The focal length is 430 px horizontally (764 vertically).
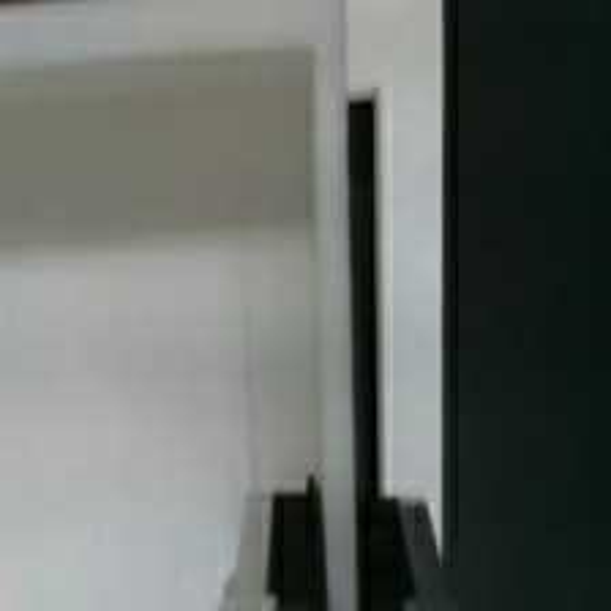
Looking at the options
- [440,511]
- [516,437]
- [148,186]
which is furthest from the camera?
[516,437]

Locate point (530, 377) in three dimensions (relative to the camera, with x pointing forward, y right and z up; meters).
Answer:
(0.174, 0.089, -0.017)

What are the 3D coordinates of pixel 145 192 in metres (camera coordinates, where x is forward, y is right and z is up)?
(0.133, -0.050, 0.019)

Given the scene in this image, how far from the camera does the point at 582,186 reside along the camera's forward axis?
0.165 meters

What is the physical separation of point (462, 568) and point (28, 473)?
0.542ft

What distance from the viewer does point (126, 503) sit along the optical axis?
140 mm

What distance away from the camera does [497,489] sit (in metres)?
0.180

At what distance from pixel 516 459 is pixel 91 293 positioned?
6.45 inches

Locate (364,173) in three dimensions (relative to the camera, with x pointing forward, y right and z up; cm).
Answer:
(16.3, 2.1, 2.7)

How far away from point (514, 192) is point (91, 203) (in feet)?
0.492

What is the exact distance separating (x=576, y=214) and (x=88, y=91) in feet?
0.570

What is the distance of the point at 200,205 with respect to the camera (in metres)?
0.133

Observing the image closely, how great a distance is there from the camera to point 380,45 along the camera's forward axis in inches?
5.54

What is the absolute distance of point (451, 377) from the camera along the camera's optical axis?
0.574 ft

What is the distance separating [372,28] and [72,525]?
134 millimetres

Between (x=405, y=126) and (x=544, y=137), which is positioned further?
(x=544, y=137)

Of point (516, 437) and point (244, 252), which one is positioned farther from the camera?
point (516, 437)

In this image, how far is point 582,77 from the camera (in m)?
0.161

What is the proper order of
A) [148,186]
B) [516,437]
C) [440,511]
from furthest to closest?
[516,437] > [440,511] > [148,186]

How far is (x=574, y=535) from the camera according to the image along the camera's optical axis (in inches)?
7.08

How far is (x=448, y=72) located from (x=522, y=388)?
77 mm

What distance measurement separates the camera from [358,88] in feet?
0.468
